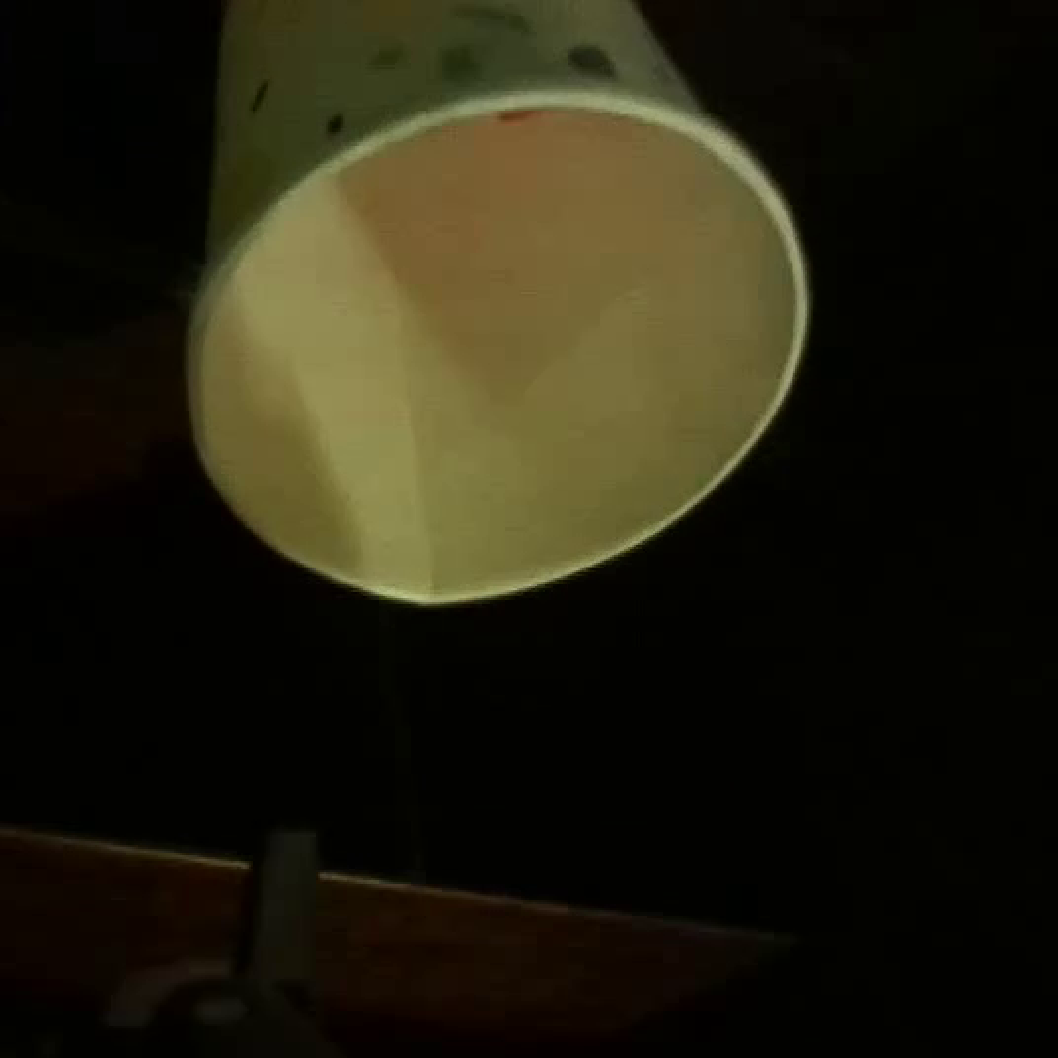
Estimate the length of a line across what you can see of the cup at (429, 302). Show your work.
Actual size: about 7.9 cm
Edge pixels: (190, 302), (810, 302)
Apparent size = 810 - 190 = 620 px
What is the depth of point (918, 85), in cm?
29.9
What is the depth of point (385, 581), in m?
0.224
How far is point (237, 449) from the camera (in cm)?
19.9
